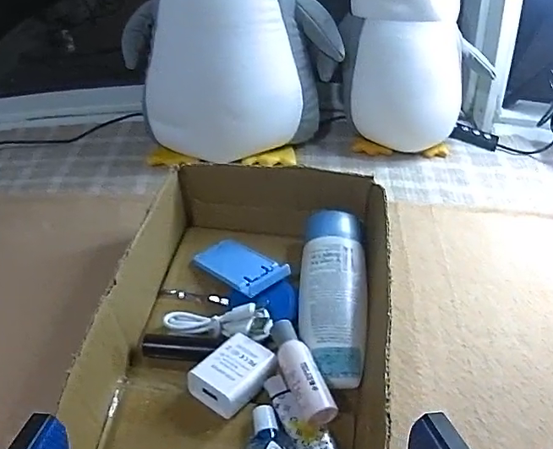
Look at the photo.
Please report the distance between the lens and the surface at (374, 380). 11.3 inches
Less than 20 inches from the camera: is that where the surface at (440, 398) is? yes
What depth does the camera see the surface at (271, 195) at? 16.6 inches
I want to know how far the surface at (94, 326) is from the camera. 11.4 inches
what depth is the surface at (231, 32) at 17.7 inches
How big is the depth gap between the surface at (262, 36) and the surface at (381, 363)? 7.1 inches
